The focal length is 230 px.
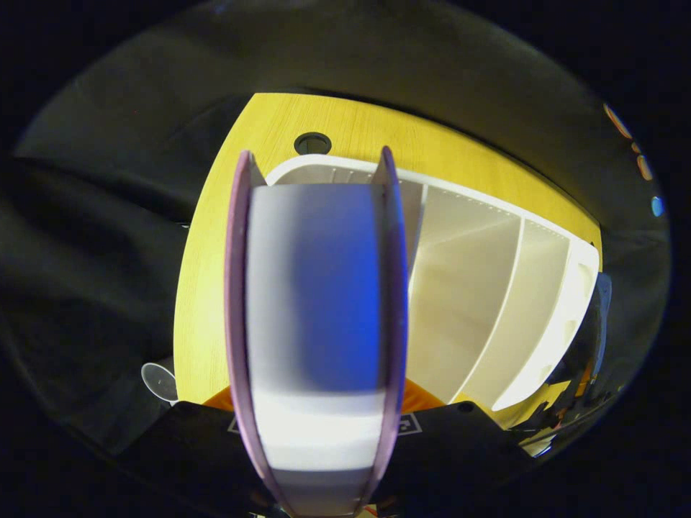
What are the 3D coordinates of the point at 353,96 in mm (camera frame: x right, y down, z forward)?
(21, -318, 303)

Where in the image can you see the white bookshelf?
(490,301)

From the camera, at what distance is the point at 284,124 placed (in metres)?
0.294

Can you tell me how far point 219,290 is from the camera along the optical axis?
25.3cm

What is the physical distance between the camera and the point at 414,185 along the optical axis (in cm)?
12.4

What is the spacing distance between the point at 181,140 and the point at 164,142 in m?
0.034

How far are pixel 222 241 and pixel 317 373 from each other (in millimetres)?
251

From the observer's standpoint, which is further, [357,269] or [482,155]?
[482,155]

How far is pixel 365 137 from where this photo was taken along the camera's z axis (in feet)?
1.038

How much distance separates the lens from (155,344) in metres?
0.559

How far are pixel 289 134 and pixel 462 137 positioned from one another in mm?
325

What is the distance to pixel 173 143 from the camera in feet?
0.884

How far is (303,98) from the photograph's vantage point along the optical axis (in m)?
0.304

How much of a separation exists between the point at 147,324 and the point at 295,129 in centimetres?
74.0

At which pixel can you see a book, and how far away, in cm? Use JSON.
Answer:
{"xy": [316, 316], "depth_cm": 7.1}

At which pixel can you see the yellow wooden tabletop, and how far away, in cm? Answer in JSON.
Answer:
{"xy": [209, 288], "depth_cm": 25.1}

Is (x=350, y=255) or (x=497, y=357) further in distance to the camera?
(x=497, y=357)

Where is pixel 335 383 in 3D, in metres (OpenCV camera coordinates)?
(-0.002, 0.048, 0.068)

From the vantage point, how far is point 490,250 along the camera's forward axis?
16.2cm

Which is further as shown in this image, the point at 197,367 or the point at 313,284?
the point at 197,367
